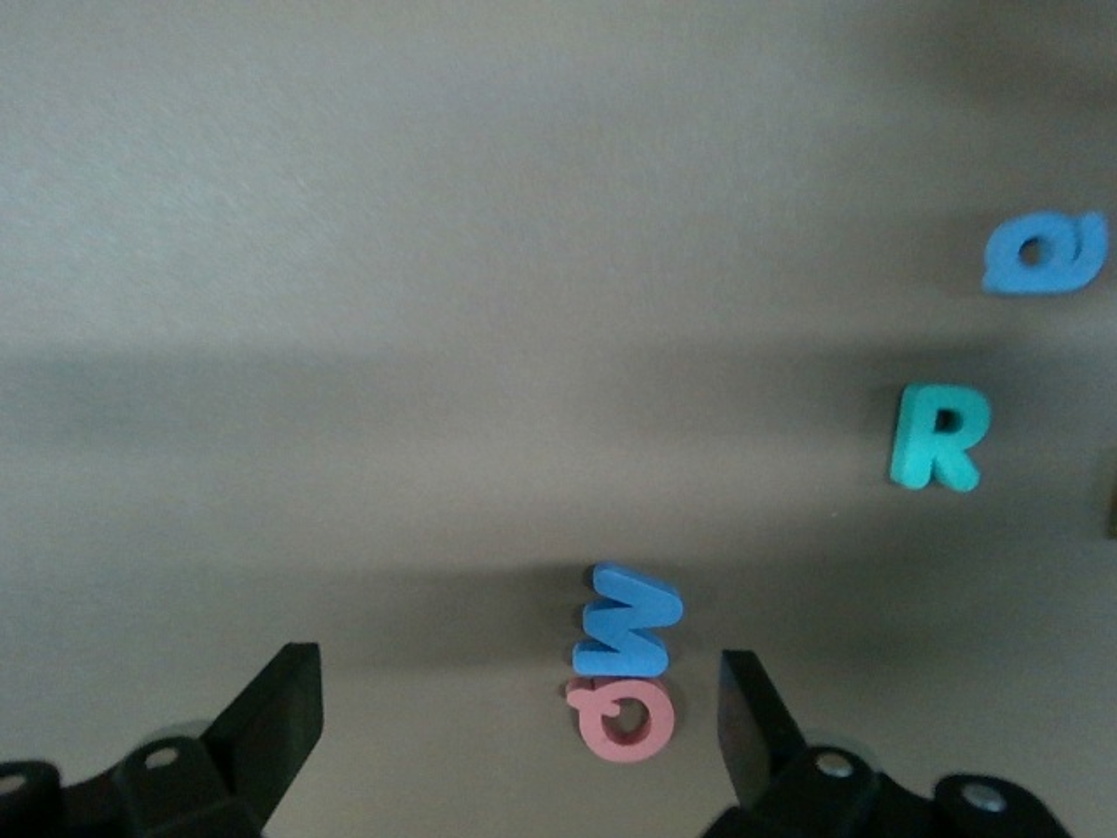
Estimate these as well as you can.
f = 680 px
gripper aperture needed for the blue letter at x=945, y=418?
25 millimetres
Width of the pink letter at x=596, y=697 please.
33 millimetres
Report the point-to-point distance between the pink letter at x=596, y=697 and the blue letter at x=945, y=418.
148 millimetres
